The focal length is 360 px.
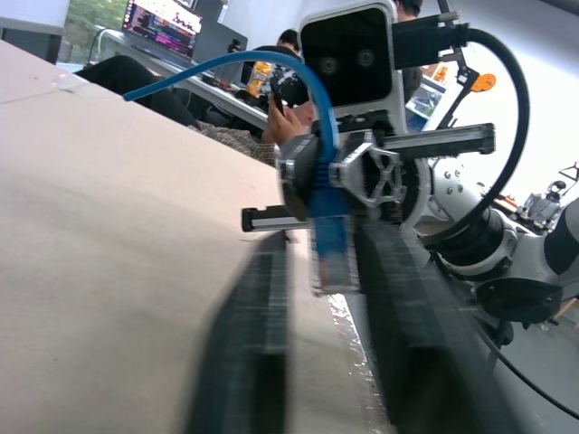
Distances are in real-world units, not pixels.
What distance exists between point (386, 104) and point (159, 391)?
17.2cm

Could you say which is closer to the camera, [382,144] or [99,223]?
[382,144]

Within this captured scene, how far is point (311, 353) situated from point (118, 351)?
0.415 ft

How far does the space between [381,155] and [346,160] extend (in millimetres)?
19

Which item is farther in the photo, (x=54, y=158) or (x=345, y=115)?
(x=54, y=158)

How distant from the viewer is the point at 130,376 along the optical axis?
16.8 cm

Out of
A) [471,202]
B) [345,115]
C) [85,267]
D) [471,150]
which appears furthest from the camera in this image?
[471,202]

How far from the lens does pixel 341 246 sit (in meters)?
0.09

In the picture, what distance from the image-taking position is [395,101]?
0.16 meters

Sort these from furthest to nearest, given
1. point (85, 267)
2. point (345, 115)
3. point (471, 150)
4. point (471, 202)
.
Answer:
point (471, 202), point (85, 267), point (345, 115), point (471, 150)

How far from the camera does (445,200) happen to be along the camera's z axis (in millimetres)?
260

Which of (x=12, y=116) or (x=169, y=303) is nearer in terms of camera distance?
(x=169, y=303)

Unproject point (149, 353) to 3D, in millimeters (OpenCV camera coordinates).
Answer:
(-73, 71, 185)

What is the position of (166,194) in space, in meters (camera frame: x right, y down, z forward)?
(-0.117, -0.022, 0.339)

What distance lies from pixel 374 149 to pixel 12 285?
191mm

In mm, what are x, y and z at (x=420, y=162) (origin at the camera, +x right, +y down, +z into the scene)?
(60, -26, 165)

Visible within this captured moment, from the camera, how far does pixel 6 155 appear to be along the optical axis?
0.27 meters

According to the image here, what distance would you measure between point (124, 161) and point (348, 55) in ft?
0.92

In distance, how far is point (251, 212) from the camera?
0.16 meters

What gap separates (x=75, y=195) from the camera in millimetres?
269

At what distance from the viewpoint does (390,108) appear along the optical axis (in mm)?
163

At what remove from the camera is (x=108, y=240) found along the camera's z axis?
247mm

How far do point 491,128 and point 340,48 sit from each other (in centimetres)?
7.2
